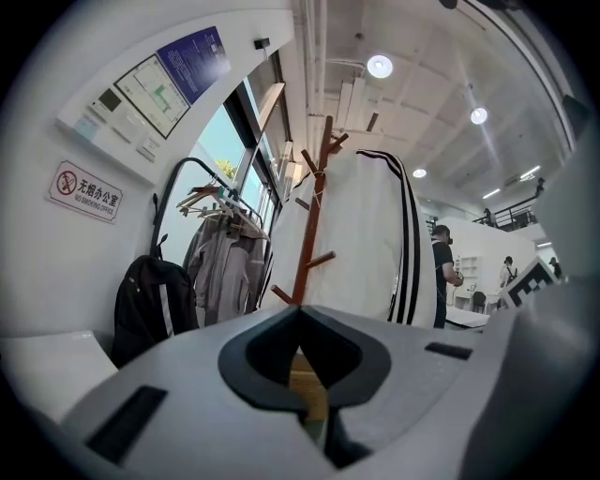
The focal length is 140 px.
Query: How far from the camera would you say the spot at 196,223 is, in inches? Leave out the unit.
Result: 36
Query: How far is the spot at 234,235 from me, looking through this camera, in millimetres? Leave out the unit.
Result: 915
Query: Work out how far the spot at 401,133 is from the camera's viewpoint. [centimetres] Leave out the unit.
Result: 330
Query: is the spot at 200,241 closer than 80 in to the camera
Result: Yep
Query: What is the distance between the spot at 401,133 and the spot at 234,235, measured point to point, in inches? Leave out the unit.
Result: 215
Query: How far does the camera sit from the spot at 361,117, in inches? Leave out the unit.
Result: 122
